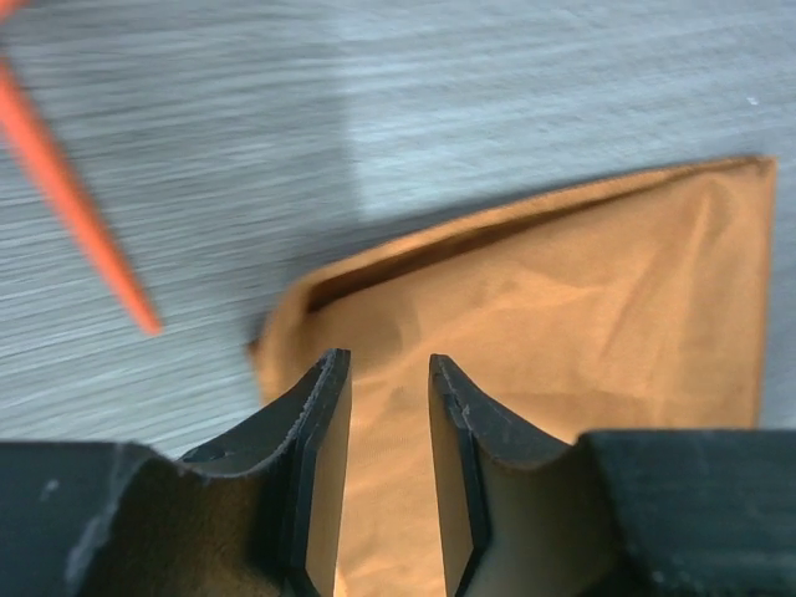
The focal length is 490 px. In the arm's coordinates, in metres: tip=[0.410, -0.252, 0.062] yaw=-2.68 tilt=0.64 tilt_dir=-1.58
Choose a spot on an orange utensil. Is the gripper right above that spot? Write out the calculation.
Orange utensil: pixel (40, 156)
Going straight down, the gripper lands at: (354, 316)
Offset right in the image: about -0.091 m
Offset up in the image: about 0.060 m
Image right, in the arm's axes = (cos(yaw), sin(yaw)) = (cos(-2.68), sin(-2.68)) = (-0.895, -0.445)
Image up, in the arm's axes = (-sin(yaw), cos(yaw)) = (0.445, -0.895)
Move = offset right * image right + offset up * image up = -0.091 * (-0.895, -0.445) + 0.060 * (0.445, -0.895) = (0.108, -0.013) m
Target = tip + move = (0.410, -0.252) + (0.108, -0.013) = (0.518, -0.265) m
Length of the move = sqrt(0.108^2 + (-0.013)^2) = 0.109 m
Lined up (within 0.02 m)? 0.109 >= 0.02, so no
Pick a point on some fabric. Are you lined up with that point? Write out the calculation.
Fabric: pixel (598, 304)
Going straight down, the gripper lands at: (354, 316)
Offset right in the image: about 0.117 m
Offset up in the image: about -0.007 m, after correcting for the viewing angle (in raw pixels, the point is above the landing spot)
Image right, in the arm's axes = (cos(yaw), sin(yaw)) = (cos(-2.68), sin(-2.68)) = (-0.895, -0.445)
Image up, in the arm's axes = (-sin(yaw), cos(yaw)) = (0.445, -0.895)
Move = offset right * image right + offset up * image up = 0.117 * (-0.895, -0.445) + (-0.007) * (0.445, -0.895) = (-0.108, -0.046) m
Target = tip + move = (0.410, -0.252) + (-0.108, -0.046) = (0.302, -0.298) m
Length of the move = sqrt((-0.108)^2 + (-0.046)^2) = 0.117 m
Lined up (within 0.02 m)? 0.117 >= 0.02, so no
